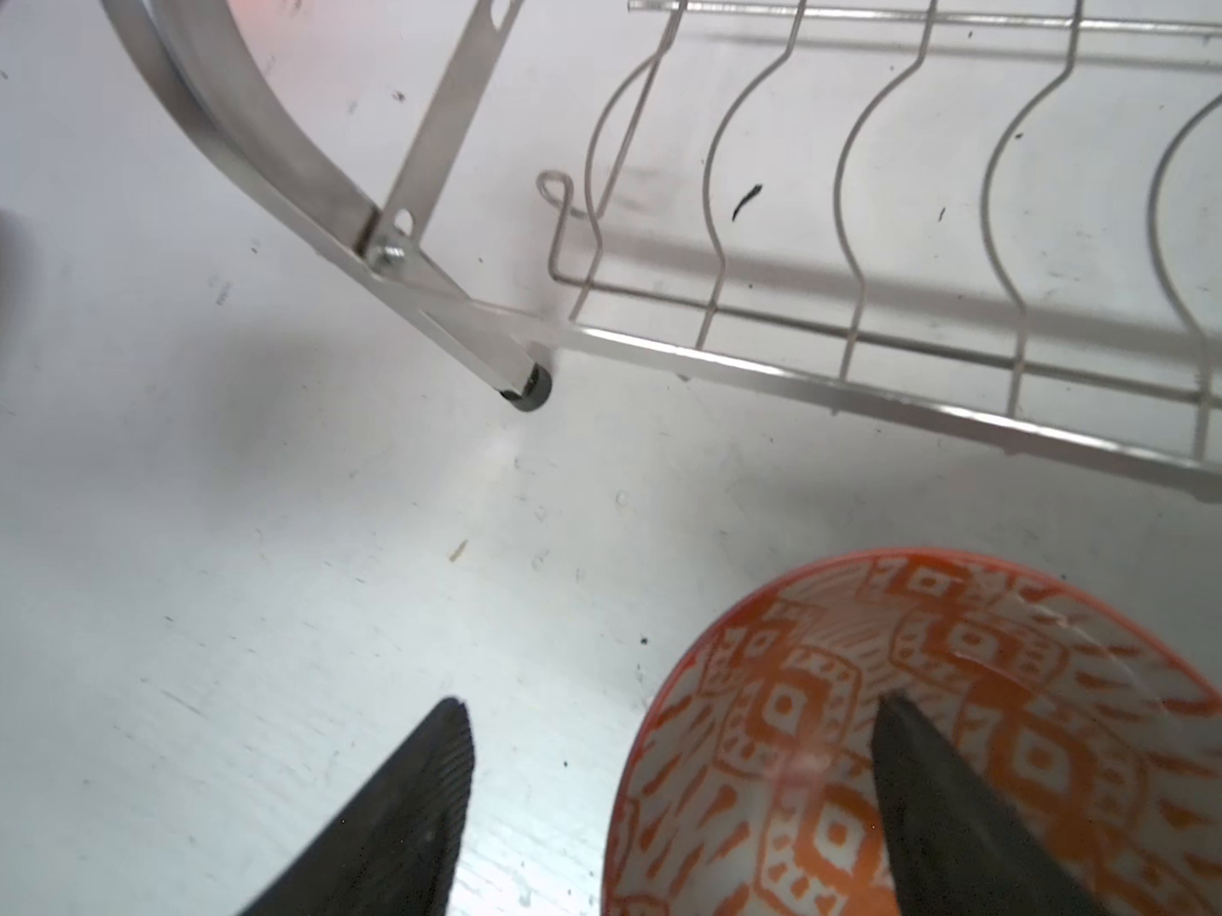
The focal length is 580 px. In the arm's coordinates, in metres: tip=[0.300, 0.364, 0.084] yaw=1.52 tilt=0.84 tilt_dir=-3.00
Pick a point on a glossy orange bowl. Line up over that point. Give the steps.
Glossy orange bowl: at (1145, 782)
Spot straight below the gripper: (687, 708)
Error right in the picture ≈ 0.089 m
Error up in the picture ≈ -0.015 m
Picture right, in the arm's axes = (cos(yaw), sin(yaw)) = (cos(1.52), sin(1.52)) = (0.051, 0.999)
Picture up, in the arm's axes = (-sin(yaw), cos(yaw)) = (-0.999, 0.051)
Move = error right × picture right + error up × picture up = 0.089 × (0.051, 0.999) + (-0.015) × (-0.999, 0.051) = (0.020, 0.088) m
Target = tip + move = (0.300, 0.364) + (0.020, 0.088) = (0.320, 0.452) m
Distance to move = √(0.020² + 0.088²) = 0.090 m
Already lined up (within 0.02 m)? 0.090 ≥ 0.02, so no
